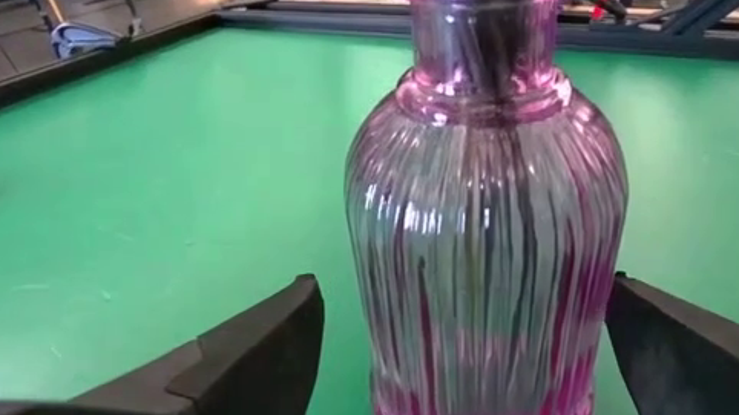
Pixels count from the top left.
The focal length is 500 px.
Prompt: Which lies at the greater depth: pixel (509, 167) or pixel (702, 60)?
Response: pixel (702, 60)

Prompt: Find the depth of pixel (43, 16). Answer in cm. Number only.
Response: 430.0

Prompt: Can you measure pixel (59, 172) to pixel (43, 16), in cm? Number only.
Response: 490.1

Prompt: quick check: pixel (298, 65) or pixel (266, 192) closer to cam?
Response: pixel (266, 192)

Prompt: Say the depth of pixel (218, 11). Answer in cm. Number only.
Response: 62.1

